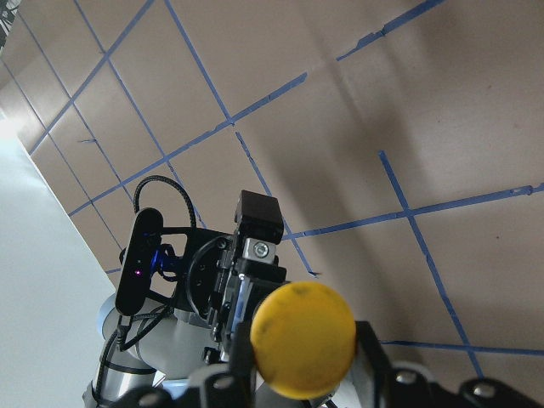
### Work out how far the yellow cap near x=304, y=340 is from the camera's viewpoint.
13.8 centimeters.

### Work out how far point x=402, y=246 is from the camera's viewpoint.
60.0 centimeters.

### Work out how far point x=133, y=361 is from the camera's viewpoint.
48.2 centimeters.

